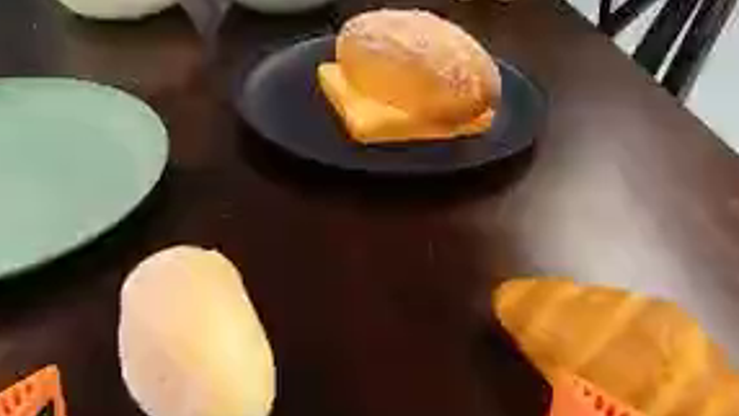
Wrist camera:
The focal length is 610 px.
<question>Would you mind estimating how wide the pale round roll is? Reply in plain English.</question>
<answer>The physical width of the pale round roll comes out to 2.6 inches.</answer>
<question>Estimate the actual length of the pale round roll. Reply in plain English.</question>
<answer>Taking its longest dimension, the pale round roll measures about 5.0 inches.</answer>
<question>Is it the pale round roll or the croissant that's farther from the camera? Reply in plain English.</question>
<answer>Of the pale round roll and the croissant, the one with the larger depth is the pale round roll.</answer>
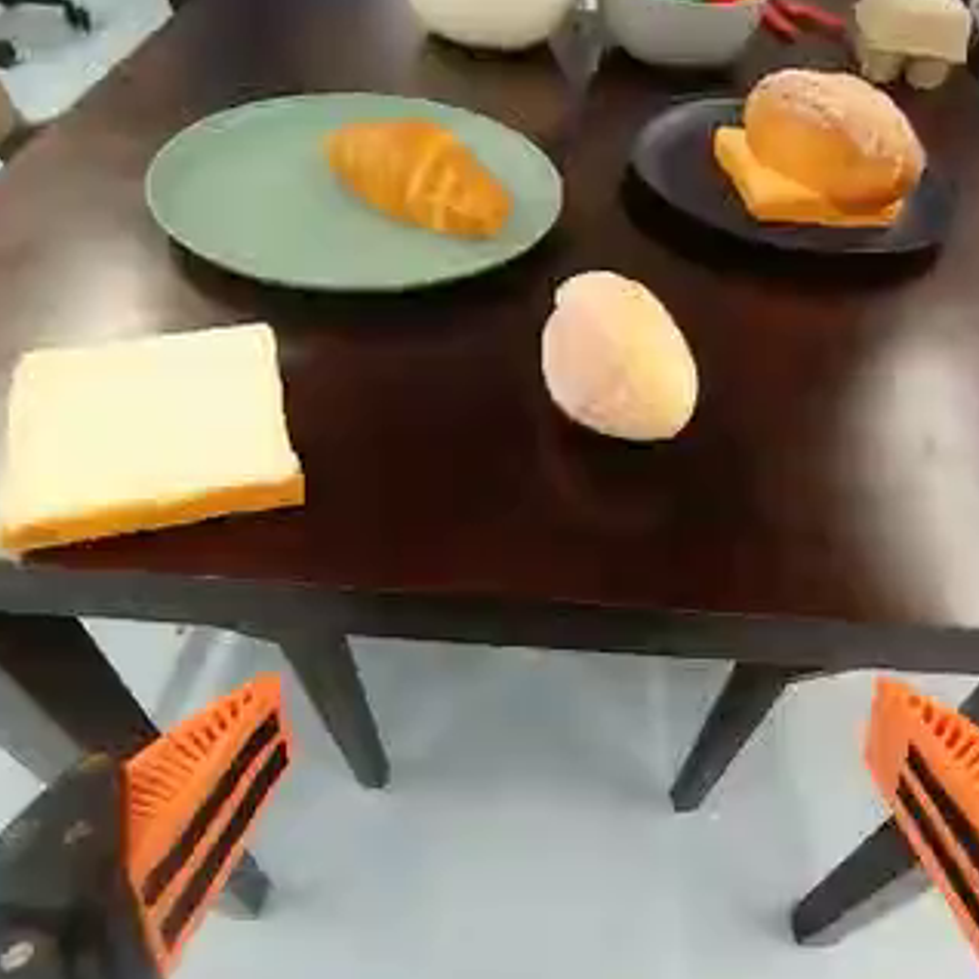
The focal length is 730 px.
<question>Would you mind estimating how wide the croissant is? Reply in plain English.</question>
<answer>The physical width of the croissant comes out to 2.5 inches.</answer>
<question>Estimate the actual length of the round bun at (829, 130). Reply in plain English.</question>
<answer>Taking its longest dimension, the round bun at (829, 130) measures about 5.1 inches.</answer>
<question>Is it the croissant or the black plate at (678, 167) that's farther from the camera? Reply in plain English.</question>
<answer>Of the croissant and the black plate at (678, 167), the one with the larger depth is the black plate.</answer>
